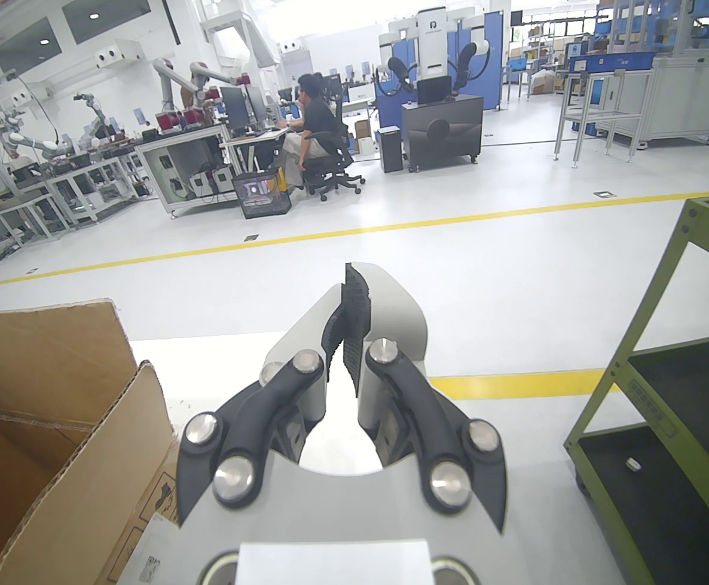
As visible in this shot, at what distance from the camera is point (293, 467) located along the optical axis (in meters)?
0.06

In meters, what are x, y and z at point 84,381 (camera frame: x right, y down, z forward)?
(-0.216, 0.072, 0.215)

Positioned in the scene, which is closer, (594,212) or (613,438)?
(613,438)

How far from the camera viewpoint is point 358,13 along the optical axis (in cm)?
464.3

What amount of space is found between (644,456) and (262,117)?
3754 mm

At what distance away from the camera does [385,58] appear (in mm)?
2970

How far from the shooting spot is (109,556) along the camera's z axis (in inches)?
6.45

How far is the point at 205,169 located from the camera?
3.24 meters

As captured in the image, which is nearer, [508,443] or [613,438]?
[613,438]

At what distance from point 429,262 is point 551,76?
5.89 metres

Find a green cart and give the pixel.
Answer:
[670,398]

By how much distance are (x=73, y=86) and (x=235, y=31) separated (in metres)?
3.06

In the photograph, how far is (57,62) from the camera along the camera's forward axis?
4.30 m

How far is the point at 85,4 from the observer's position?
155.53 inches

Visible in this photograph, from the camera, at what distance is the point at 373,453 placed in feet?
1.14

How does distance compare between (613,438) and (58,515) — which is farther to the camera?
(613,438)

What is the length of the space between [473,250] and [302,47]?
553.3cm

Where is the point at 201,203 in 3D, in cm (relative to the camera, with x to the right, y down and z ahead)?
(-184.5, -105.2, 333.4)
